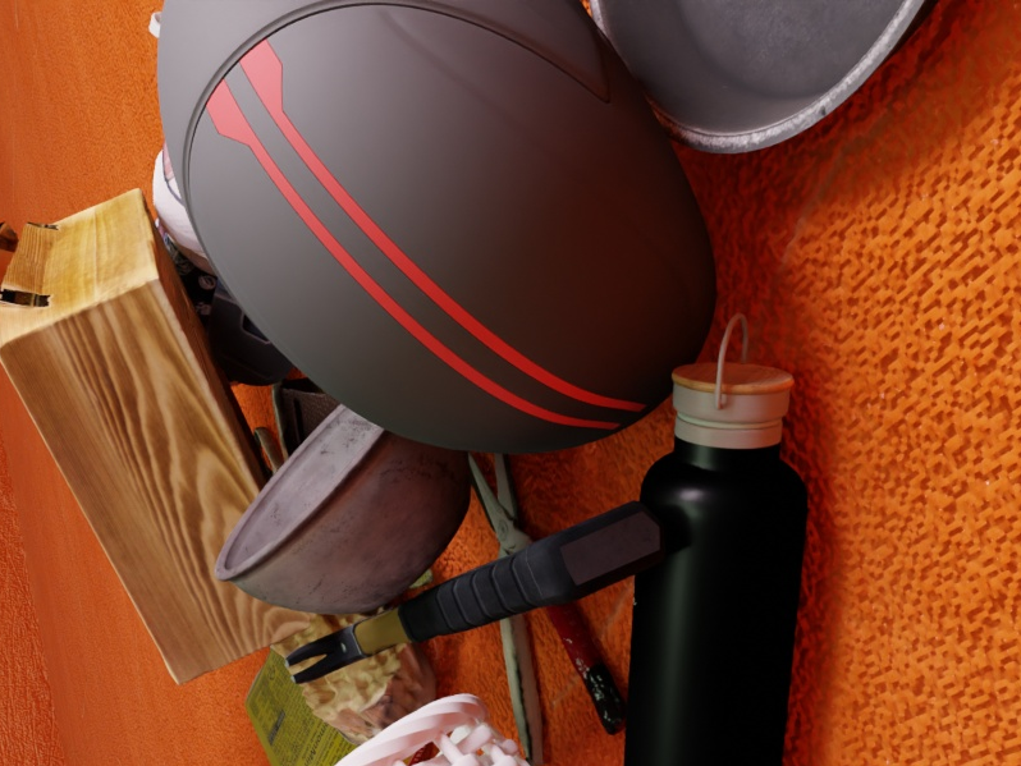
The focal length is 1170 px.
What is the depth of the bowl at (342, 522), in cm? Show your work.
Edges: (405, 437), (290, 609)
Real size ≈ 10.0 cm
Apparent size = √((405 - 290)² + (609 - 437)²) = 207 px
Distance = focal length · real size / apparent size = 1170 · 10.0 / 207 = 56.5 cm
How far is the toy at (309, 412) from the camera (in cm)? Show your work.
Edges: (289, 379), (415, 586)
Real size ≈ 15.7 cm
Apparent size = √((415 - 289)² + (586 - 379)²) = 242 px
Distance = focal length · real size / apparent size = 1170 · 15.7 / 242 = 75.9 cm
